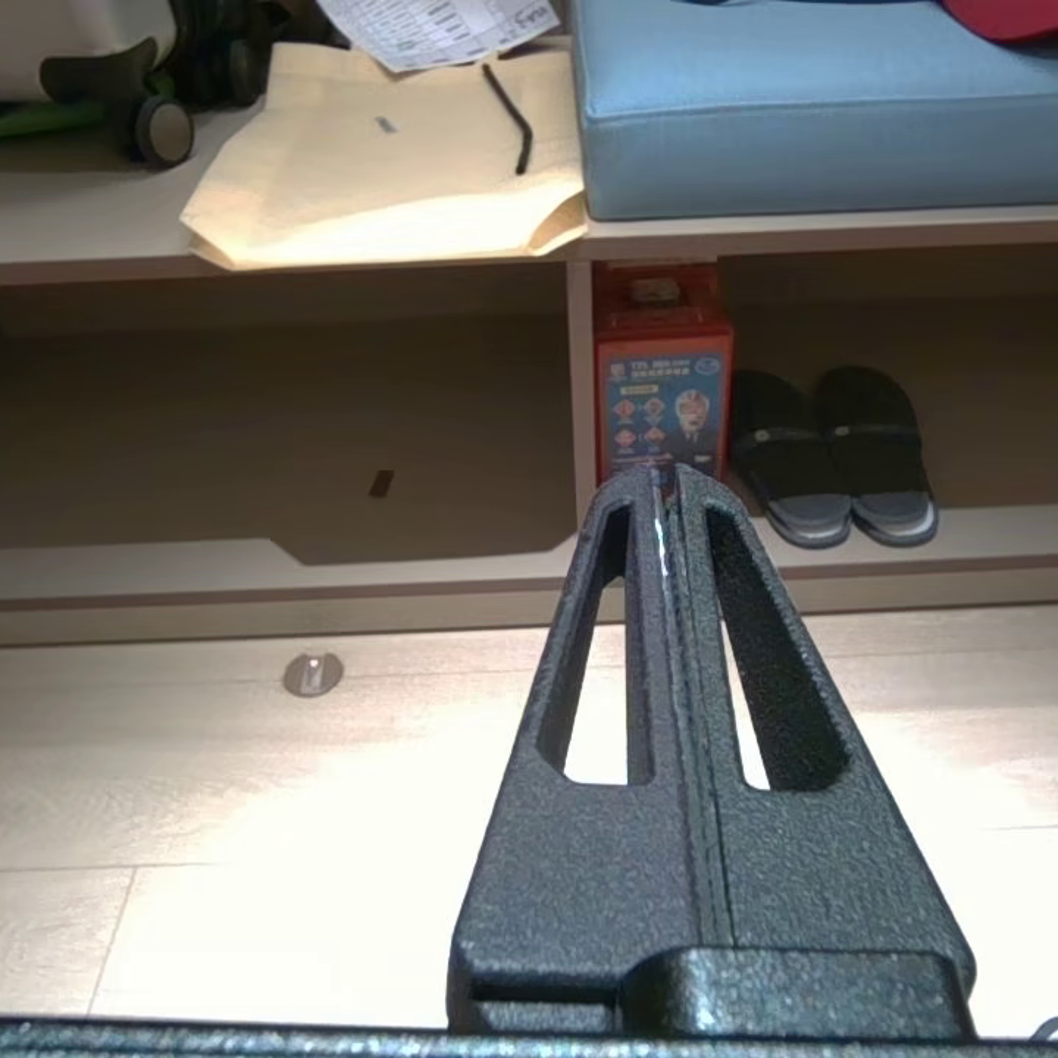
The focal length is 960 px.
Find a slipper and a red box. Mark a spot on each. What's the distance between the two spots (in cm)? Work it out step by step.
Slipper: pixel (782, 460), depth ≈ 100.2 cm
Red box: pixel (664, 332), depth ≈ 89.4 cm
Offset across the image ≈ 17.2 cm
Depth offset = 100.2 - 89.4 = 10.8 cm
Distance = √(offset across the image² + depth offset²) = √(17.2² + 10.8²) = 20.3 cm
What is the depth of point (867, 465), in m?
0.991
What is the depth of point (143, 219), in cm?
74.9
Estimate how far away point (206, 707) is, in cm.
92.4
